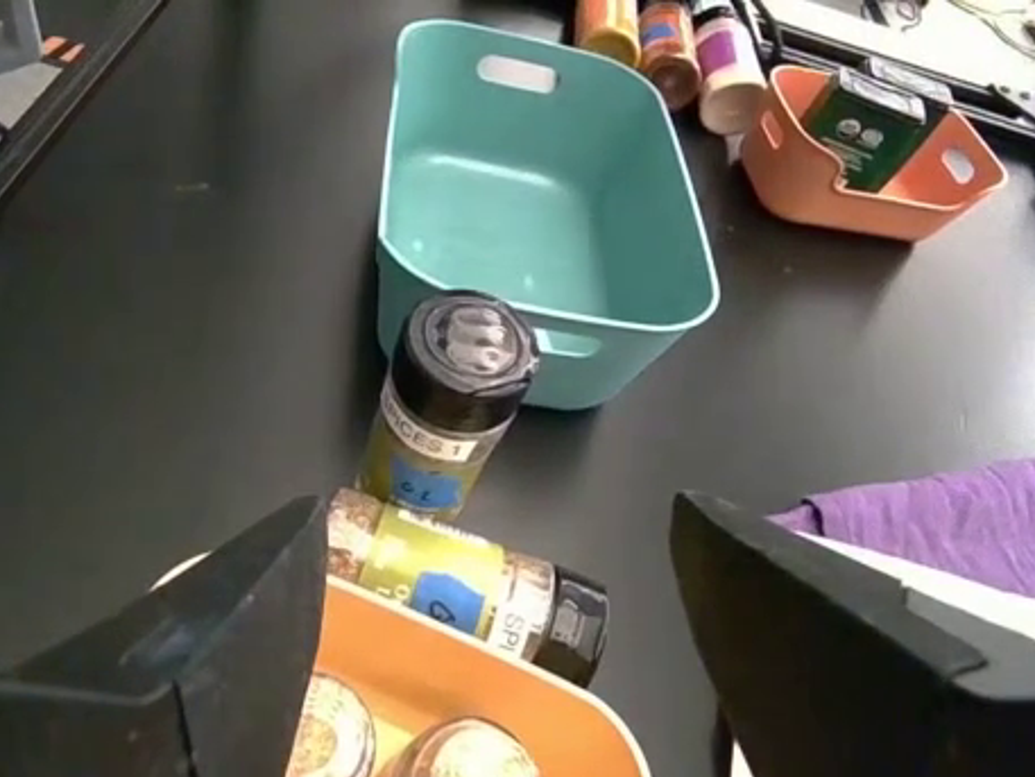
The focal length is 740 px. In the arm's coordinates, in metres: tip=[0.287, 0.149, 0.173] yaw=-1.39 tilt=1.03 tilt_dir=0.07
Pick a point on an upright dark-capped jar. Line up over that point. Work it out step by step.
Upright dark-capped jar: at (449, 408)
Where the gripper would land: (382, 735)
Gap right in the picture ≈ 0.012 m
Gap up in the picture ≈ 0.086 m
Picture right, in the arm's axes = (cos(yaw), sin(yaw)) = (cos(-1.39), sin(-1.39)) = (0.180, -0.984)
Picture up, in the arm's axes = (-sin(yaw), cos(yaw)) = (0.984, 0.180)
Move = gap right × picture right + gap up × picture up = 0.012 × (0.180, -0.984) + 0.086 × (0.984, 0.180) = (0.087, 0.004) m
Target = tip + move = (0.287, 0.149) + (0.087, 0.004) = (0.374, 0.153) m
Distance to move = √(0.087² + 0.004²) = 0.087 m
Lined up before the move (within 0.02 m)? 0.087 ≥ 0.02, so no
